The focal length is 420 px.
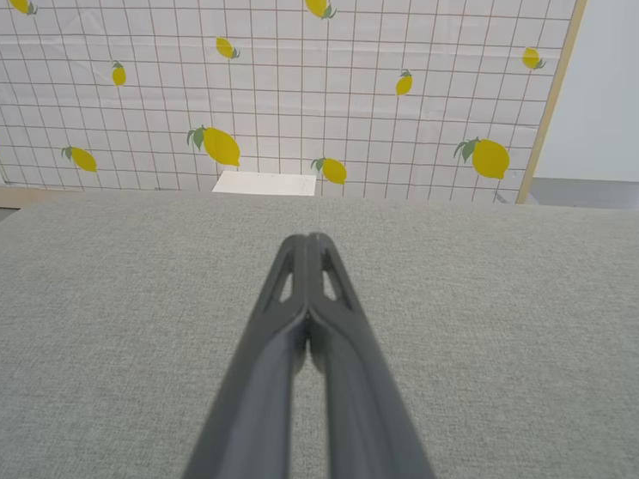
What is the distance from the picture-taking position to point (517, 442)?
0.216m

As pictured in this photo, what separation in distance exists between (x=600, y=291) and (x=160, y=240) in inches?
13.63

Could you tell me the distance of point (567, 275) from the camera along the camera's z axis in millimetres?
329

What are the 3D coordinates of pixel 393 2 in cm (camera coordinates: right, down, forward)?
(13.6, -43.7, 74.9)

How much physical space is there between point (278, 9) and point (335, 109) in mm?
223

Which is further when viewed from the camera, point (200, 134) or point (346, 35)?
point (200, 134)

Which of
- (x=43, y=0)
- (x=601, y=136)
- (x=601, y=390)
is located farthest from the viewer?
(x=601, y=136)

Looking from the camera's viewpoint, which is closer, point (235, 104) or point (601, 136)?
point (235, 104)

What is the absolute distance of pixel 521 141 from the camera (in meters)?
0.894

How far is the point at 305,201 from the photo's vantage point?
0.430 m

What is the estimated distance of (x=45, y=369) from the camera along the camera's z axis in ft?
0.796

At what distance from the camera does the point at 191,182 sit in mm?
977

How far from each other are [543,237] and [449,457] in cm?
24.3

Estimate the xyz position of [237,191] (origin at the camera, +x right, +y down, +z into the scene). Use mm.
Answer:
(-176, -104, 878)

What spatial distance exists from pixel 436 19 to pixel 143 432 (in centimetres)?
81.1

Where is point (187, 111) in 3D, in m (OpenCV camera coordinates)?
(-0.287, -0.281, 0.875)

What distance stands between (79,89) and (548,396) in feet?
3.223

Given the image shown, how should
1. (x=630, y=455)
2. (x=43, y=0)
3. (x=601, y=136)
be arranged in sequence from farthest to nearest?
1. (x=601, y=136)
2. (x=43, y=0)
3. (x=630, y=455)

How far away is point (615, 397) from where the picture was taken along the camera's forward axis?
238 millimetres

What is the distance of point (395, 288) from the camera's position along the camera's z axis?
307 mm

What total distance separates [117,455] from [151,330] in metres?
0.081

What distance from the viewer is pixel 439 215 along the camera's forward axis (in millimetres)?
411

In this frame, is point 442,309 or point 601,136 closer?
point 442,309
